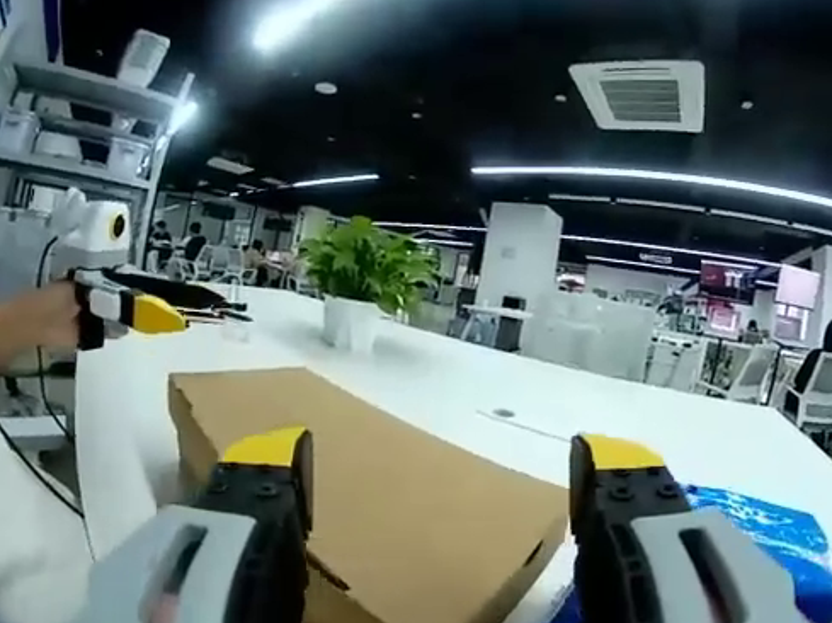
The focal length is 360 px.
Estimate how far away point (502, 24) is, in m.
1.890
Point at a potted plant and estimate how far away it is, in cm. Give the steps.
Location: (370, 271)
Edge pixels: (321, 237), (392, 313)
Size in the image = √((392 - 321)² + (313 - 237)²) = 104 px
Physical size ≈ 26.5 cm
Depth = focal length · physical size / size in the image = 360 · 26.5 / 104 = 91.7 cm
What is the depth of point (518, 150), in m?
3.722
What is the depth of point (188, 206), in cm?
491.5
